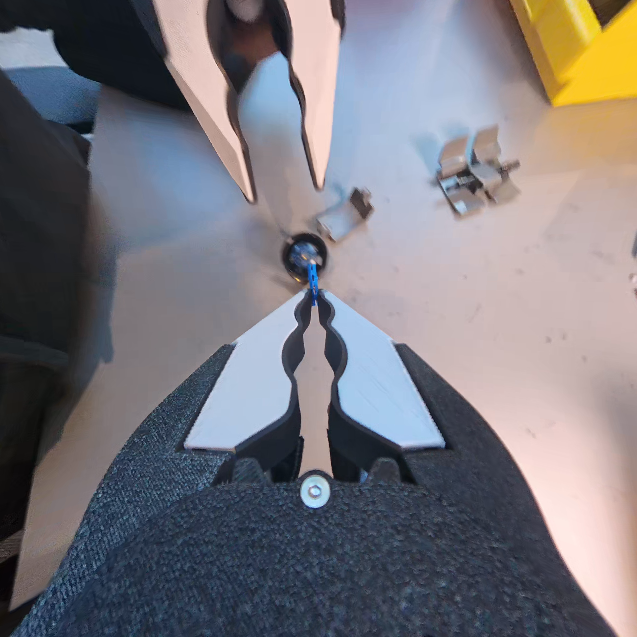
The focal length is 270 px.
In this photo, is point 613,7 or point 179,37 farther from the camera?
point 613,7

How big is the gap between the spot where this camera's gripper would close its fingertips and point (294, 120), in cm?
18.2

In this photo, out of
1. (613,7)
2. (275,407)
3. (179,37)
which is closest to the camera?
(275,407)

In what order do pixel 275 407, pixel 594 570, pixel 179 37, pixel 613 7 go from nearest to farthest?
pixel 275 407 → pixel 179 37 → pixel 594 570 → pixel 613 7

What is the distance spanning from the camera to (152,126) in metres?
0.234

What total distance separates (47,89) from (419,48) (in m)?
0.422

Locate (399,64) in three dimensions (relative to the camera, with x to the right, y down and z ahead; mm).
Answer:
(76, -237, 249)

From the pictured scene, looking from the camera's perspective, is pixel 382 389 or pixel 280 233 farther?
pixel 280 233

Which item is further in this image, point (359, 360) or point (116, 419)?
point (116, 419)

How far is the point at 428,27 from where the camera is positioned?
25.8 centimetres

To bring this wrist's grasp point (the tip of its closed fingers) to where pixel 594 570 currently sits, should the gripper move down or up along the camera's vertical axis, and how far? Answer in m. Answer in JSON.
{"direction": "down", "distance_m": 0.171}

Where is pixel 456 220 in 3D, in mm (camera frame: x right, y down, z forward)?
(111, -79, 216)

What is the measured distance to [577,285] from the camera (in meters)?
0.204

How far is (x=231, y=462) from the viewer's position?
61 mm

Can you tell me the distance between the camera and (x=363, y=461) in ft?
0.237

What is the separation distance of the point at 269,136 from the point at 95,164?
0.149m

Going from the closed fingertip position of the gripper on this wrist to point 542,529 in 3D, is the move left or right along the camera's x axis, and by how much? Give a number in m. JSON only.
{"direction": "right", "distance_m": 0.042}

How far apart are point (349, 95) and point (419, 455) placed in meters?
0.294

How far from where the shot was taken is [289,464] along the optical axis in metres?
0.178

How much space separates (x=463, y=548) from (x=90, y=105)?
490mm

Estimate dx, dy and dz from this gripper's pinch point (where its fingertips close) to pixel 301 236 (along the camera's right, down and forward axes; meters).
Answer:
(-0.011, -0.038, 0.019)

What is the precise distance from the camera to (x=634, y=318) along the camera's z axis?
199mm

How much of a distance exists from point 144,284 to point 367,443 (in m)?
0.208

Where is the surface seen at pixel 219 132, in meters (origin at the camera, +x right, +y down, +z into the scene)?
(-0.048, -0.089, 0.128)

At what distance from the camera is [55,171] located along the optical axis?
0.639 feet

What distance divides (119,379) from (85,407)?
2.8 centimetres

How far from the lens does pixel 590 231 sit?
213mm
